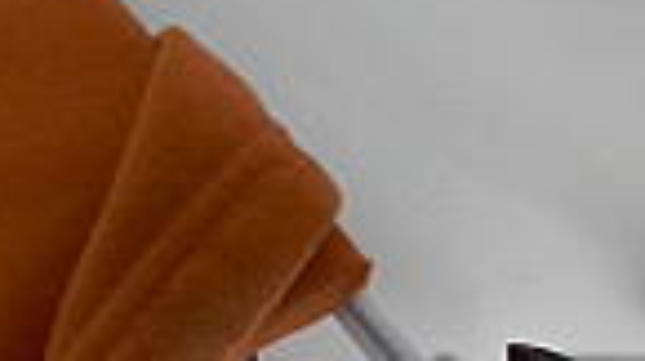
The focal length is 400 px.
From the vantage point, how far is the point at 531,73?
18.4 cm

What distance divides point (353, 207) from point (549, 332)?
0.102 m

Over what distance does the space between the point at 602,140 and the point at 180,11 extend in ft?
0.662

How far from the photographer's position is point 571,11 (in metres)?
0.185

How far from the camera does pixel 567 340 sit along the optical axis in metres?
0.178

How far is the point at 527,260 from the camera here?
7.08 inches

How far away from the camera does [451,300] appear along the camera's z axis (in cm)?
17.9

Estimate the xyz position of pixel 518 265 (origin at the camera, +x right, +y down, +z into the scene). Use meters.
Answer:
(0.087, 0.038, 0.180)

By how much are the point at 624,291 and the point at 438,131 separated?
0.354 feet

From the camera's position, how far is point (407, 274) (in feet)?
0.589

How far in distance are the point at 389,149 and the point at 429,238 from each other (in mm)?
44

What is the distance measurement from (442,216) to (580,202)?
6.1 centimetres

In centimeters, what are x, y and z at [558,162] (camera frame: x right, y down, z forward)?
(10.5, -0.8, 18.2)

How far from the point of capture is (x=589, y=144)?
0.598ft

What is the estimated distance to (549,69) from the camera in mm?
184

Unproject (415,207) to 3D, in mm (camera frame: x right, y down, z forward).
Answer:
(42, 12, 181)

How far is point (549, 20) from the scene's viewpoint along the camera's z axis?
7.29 inches

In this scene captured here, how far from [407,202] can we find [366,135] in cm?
3.5
